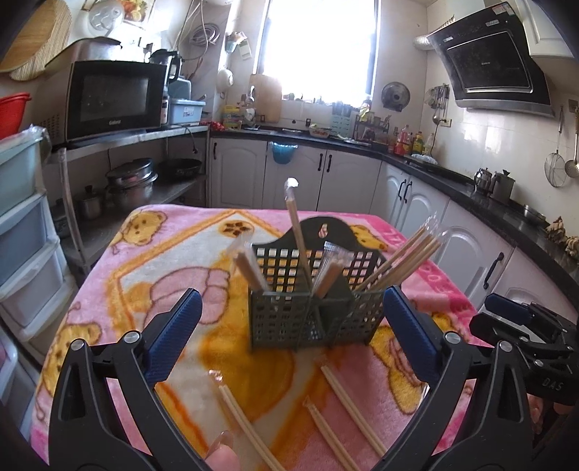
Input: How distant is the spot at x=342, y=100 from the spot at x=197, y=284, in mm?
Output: 2078mm
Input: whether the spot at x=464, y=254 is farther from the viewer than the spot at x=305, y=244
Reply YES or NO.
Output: YES
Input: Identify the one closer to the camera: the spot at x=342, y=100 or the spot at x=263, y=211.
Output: the spot at x=263, y=211
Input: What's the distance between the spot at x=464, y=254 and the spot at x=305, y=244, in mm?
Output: 693mm
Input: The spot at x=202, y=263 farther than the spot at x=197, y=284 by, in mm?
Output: 53mm
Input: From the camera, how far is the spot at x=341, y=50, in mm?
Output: 1612mm
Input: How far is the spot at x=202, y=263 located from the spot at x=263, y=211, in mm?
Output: 296mm
